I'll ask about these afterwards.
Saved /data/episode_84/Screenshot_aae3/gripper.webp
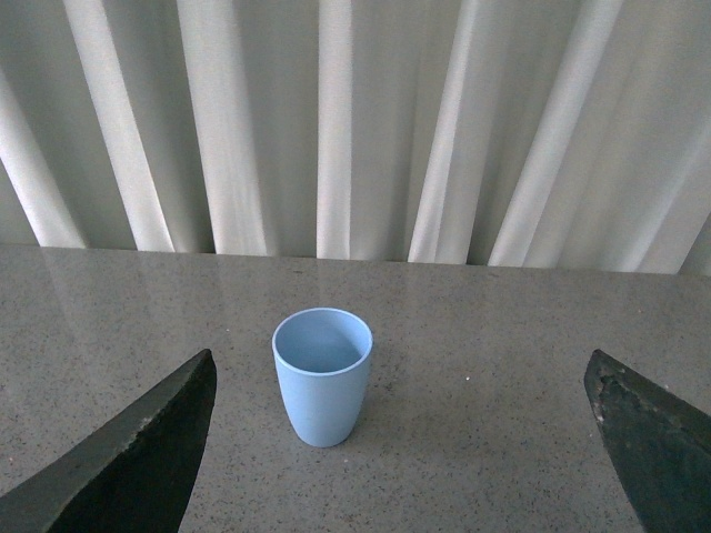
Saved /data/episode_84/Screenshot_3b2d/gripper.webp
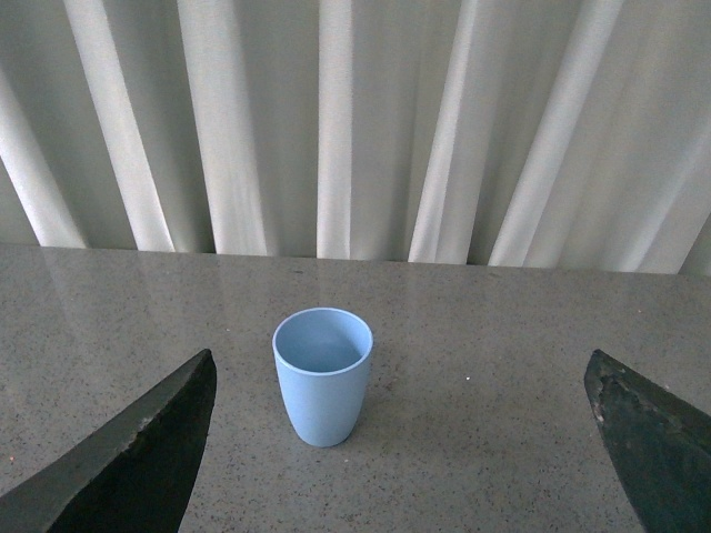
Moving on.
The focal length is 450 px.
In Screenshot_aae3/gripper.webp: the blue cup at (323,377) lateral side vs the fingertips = left
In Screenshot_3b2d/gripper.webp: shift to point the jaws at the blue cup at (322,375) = left: 3.1 cm; down: 14.7 cm
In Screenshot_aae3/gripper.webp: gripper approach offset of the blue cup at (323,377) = 15.5 cm
